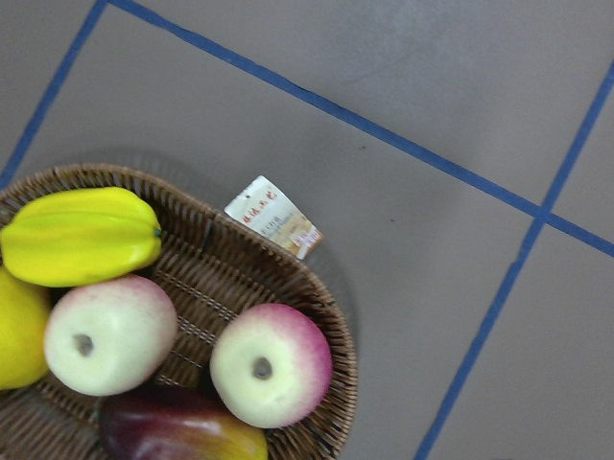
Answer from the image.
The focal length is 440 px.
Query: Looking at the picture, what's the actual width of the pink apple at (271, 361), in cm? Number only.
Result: 7.6
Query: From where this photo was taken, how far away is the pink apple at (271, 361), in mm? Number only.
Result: 272
